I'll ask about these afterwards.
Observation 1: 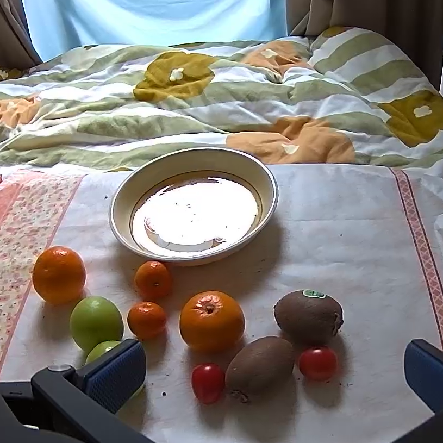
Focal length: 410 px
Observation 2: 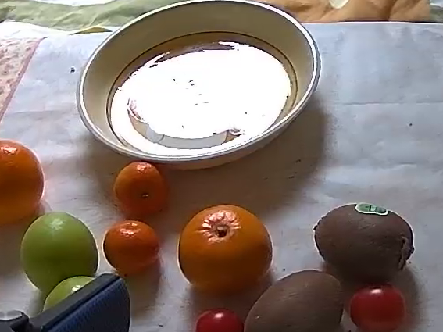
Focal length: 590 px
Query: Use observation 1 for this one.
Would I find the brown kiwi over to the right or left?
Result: Right
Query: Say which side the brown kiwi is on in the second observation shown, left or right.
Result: Right
